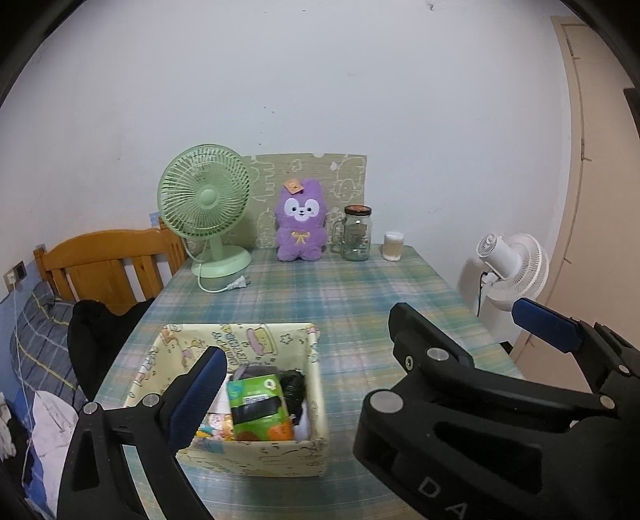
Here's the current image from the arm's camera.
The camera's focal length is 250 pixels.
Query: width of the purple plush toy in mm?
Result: 132 mm
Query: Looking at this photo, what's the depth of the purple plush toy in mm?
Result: 620 mm
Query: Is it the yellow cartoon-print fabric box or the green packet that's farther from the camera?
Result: The yellow cartoon-print fabric box
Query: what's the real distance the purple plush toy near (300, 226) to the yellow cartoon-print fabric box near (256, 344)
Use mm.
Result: 398 mm
